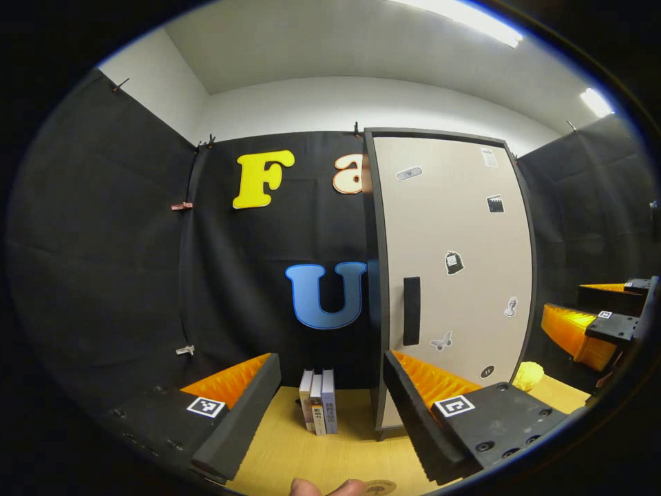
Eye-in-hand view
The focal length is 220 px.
Q1. In terms of distance to the camera, which is greater: the point at (149, 175) or the books at (318, 410)?
A1. point at (149, 175)

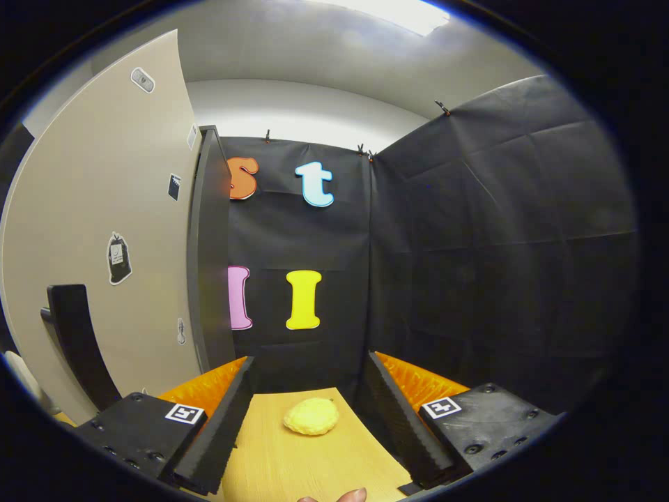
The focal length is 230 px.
Q2. In terms of distance to the camera, which is greater: the small yellow coaster at (311, 417) or the point at (300, 325)?
A2. point at (300, 325)

